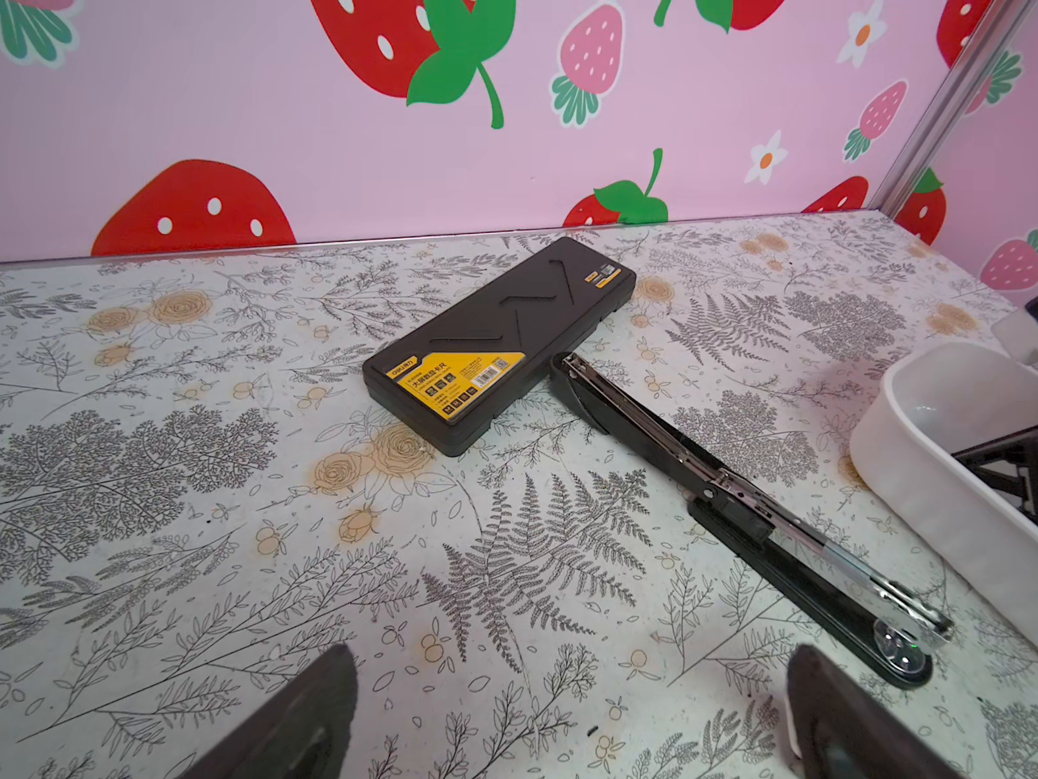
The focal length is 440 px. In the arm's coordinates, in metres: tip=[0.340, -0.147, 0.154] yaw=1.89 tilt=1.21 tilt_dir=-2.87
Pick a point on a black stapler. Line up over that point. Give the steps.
Black stapler: pixel (748, 500)
Going straight down, the gripper lands at: (536, 769)
Gap right in the image: about 0.126 m
Gap up in the image: about 0.124 m
Image right, in the arm's axes = (cos(yaw), sin(yaw)) = (cos(1.89), sin(1.89)) = (-0.314, 0.949)
Image up, in the arm's axes = (-sin(yaw), cos(yaw)) = (-0.949, -0.314)
Move = gap right * image right + gap up * image up = 0.126 * (-0.314, 0.949) + 0.124 * (-0.949, -0.314) = (-0.157, 0.081) m
New position = tip + move = (0.340, -0.147) + (-0.157, 0.081) = (0.183, -0.066) m
Distance to move = sqrt((-0.157)^2 + 0.081^2) = 0.177 m
Lined up before the move (within 0.02 m)? 0.177 >= 0.02, so no
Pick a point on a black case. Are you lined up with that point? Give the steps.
Black case: pixel (502, 343)
Going straight down, the gripper lands at: (536, 769)
Gap right in the image: about -0.038 m
Gap up in the image: about 0.239 m
Image right, in the arm's axes = (cos(yaw), sin(yaw)) = (cos(1.89), sin(1.89)) = (-0.314, 0.949)
Image up, in the arm's axes = (-sin(yaw), cos(yaw)) = (-0.949, -0.314)
Move = gap right * image right + gap up * image up = -0.038 * (-0.314, 0.949) + 0.239 * (-0.949, -0.314) = (-0.215, -0.111) m
New position = tip + move = (0.340, -0.147) + (-0.215, -0.111) = (0.125, -0.258) m
Distance to move = sqrt((-0.215)^2 + (-0.111)^2) = 0.242 m
Lined up (within 0.02 m)? 0.242 >= 0.02, so no
